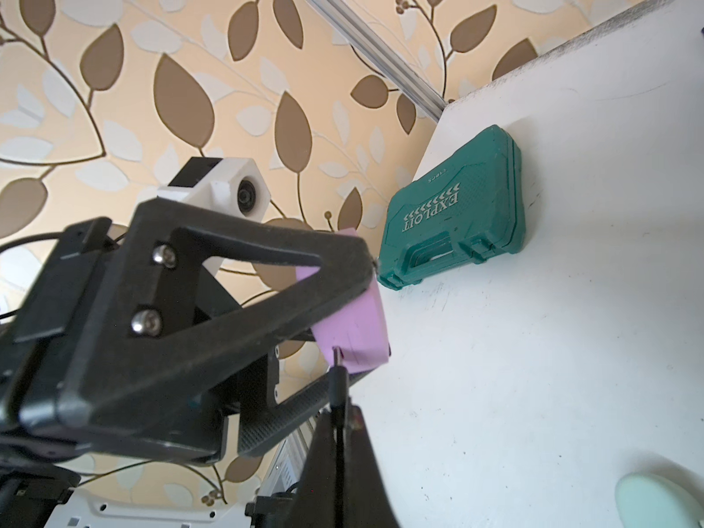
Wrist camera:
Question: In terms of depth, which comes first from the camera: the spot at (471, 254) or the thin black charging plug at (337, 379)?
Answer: The thin black charging plug at (337, 379).

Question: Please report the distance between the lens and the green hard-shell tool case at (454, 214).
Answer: Approx. 43.7 centimeters.

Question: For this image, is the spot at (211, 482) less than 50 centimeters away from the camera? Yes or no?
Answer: No.

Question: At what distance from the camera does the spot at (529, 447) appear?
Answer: Approx. 28.4 centimeters.

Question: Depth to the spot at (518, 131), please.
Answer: Approx. 47.1 centimeters.

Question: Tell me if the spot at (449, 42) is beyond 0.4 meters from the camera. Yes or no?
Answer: Yes.

